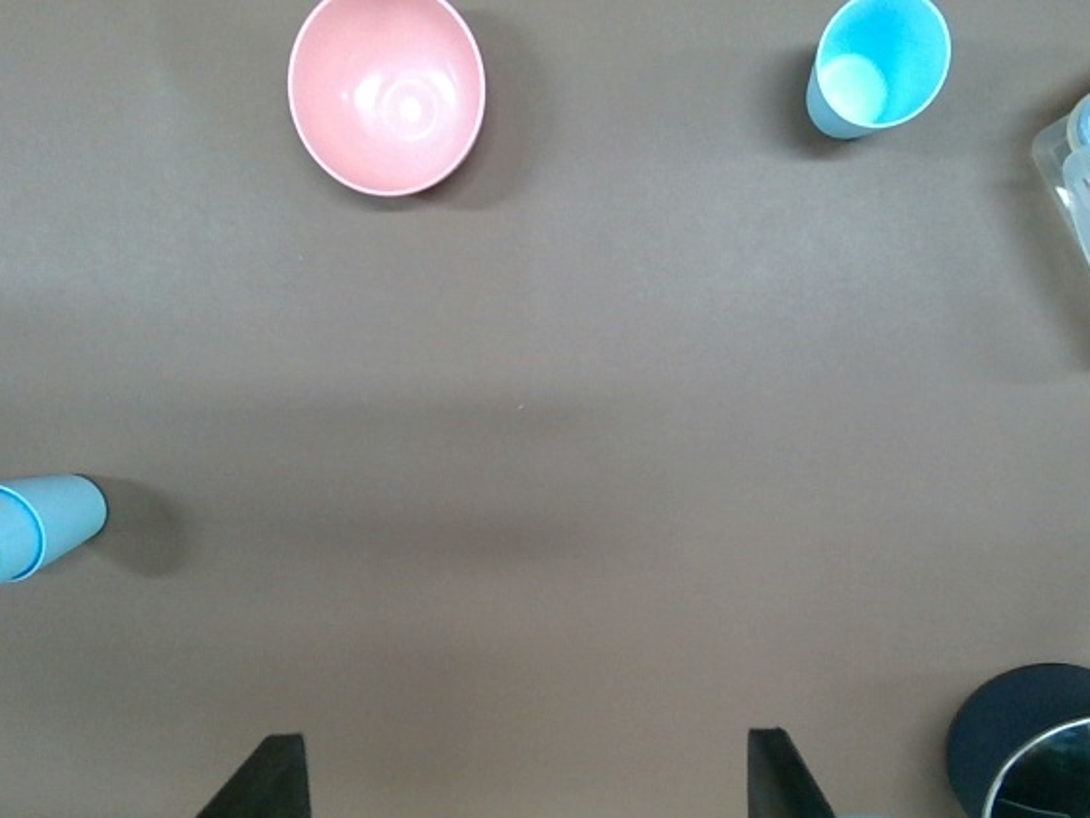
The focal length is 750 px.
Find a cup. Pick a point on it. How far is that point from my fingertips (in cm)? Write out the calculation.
Where the fingertips would meet: pixel (531, 739), depth ≈ 16.4 cm
Cup: pixel (16, 523), depth ≈ 52.5 cm
Forward = object depth - fingertip depth = 52.5 - 16.4 = 36.1 cm
Right of the fingertips ≈ -38.9 cm
Down from the fingertips ≈ -2.0 cm
Total distance = sqrt(forward^2 + right^2 + down^2) = sqrt(36.1^2 + (-38.9)^2 + (-2.0)^2) = 53.1 cm
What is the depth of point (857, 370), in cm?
55.3
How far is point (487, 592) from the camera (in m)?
0.616
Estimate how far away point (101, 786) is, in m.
0.691
